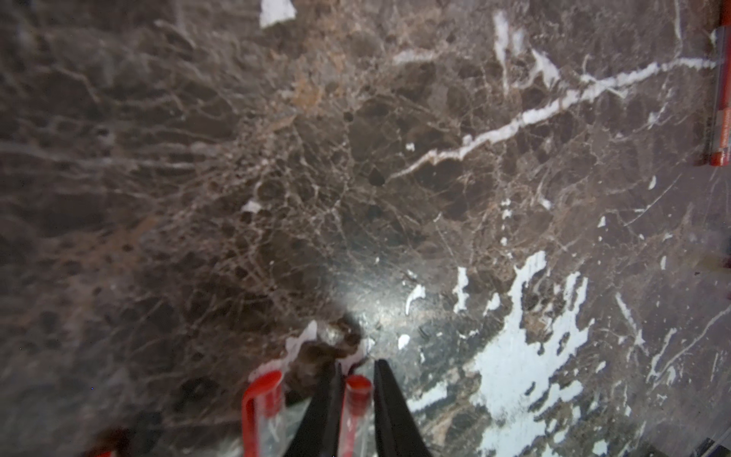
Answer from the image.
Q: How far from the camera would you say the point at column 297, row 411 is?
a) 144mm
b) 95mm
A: b
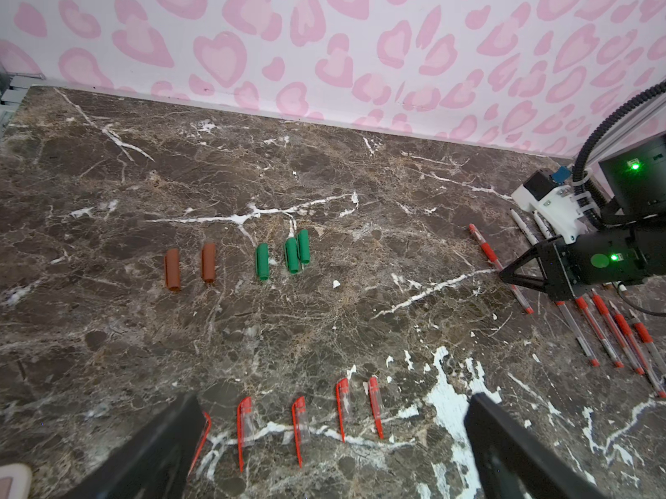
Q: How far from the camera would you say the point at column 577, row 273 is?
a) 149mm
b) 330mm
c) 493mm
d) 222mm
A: b
